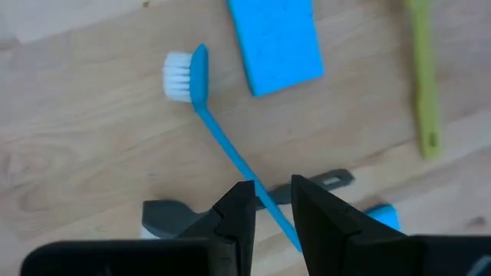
Q1. Would the NumPy slice img[:, img.shape[1] // 2:] include the yellow-green brush at (426,99)?
(A) no
(B) yes
A1. (B)

Q2. If the box drawn around the yellow-green brush at (426,99) is expanded until it covers the blue sponge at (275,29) too, which vertical edge of the box stays where it was, the left or right one?
(A) left
(B) right
A2. (B)

Q3. In this photo, which edge of the blue brush at (185,76) faces toward the blue sponge: left or right?
(A) right
(B) left
A3. (A)

Q4. Which has less clearance from the photo's top edge, the yellow-green brush at (426,99) or the blue sponge?
(A) the yellow-green brush
(B) the blue sponge
A4. (B)

